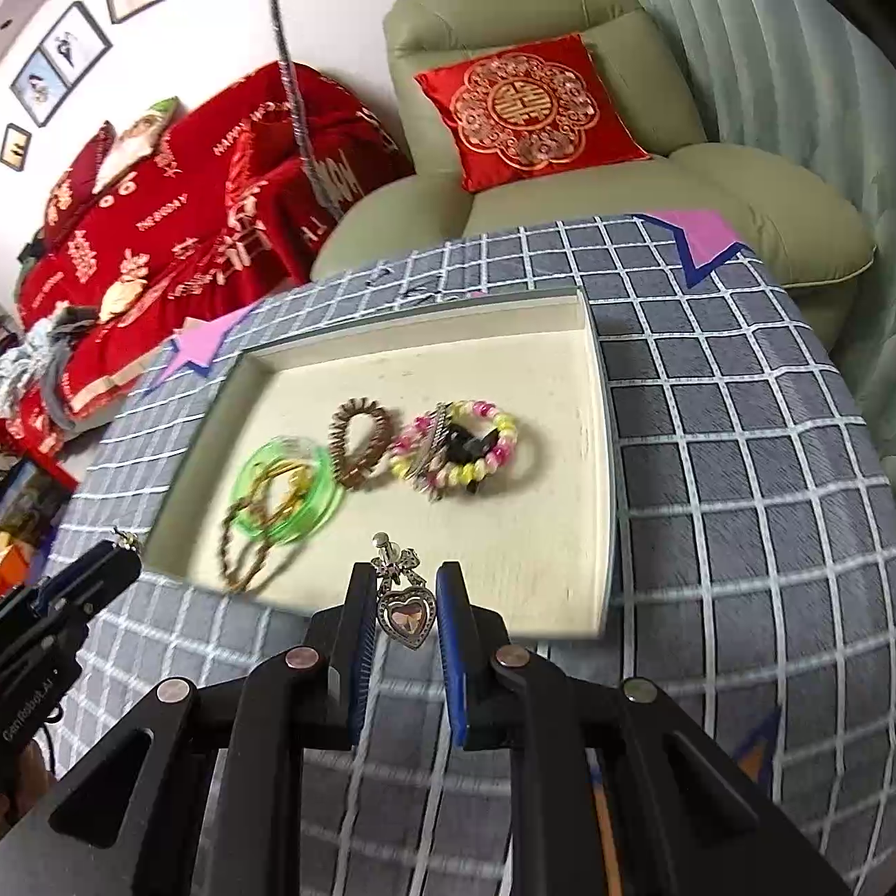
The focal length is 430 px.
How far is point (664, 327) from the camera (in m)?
0.239
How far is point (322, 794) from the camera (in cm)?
16.2
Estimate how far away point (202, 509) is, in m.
0.300
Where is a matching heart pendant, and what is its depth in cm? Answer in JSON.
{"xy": [408, 611], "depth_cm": 12.2}
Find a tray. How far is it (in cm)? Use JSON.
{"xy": [531, 542], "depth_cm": 19.8}
